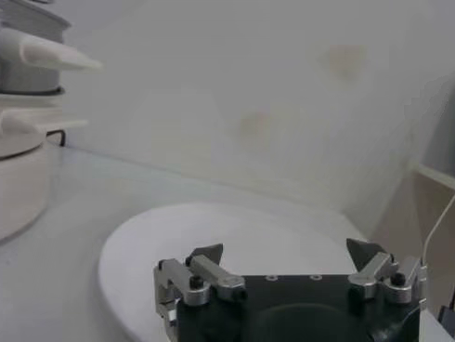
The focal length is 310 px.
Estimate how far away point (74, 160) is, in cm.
56.2
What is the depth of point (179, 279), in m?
0.155
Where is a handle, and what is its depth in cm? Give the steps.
Location: (21, 47)
Edge pixels: (43, 67), (51, 41)
Span in the image = sqrt((51 - 43)**2 + (67 - 41)**2) = 27 px
Actual span ~ 2.2 cm
Distance = focal length * actual span / span in the image = 310 * 2.2 / 27 = 25.3 cm
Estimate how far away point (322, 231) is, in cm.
58.0
